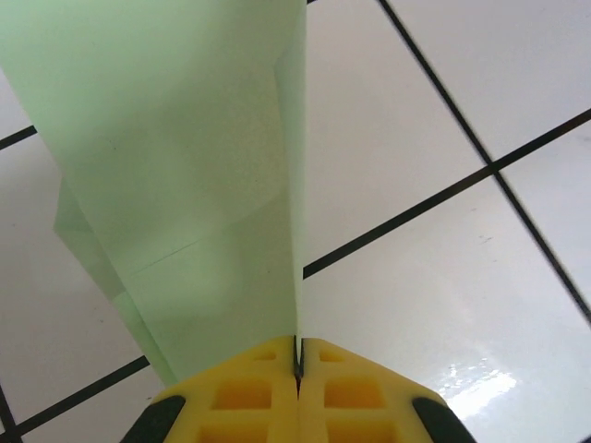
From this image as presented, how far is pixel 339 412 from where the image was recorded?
58 mm

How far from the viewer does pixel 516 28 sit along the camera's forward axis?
6.05 inches

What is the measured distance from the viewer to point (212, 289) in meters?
0.133

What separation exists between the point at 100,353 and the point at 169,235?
0.158 feet

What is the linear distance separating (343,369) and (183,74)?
0.411 ft

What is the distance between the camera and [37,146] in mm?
142

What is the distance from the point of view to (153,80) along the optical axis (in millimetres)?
143

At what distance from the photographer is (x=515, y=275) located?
136 mm

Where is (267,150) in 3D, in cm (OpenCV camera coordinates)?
(-1.0, -2.8, 14.1)

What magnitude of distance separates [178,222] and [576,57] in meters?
0.176

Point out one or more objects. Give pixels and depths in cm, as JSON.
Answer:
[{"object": "folded green paper", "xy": [185, 166], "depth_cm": 13.8}]

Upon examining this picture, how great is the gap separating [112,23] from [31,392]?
0.469 feet

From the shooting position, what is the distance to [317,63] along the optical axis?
149mm

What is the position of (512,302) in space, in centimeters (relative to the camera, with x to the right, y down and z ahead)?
(8.1, 2.9, 13.4)

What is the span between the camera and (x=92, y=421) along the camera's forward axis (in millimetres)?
125
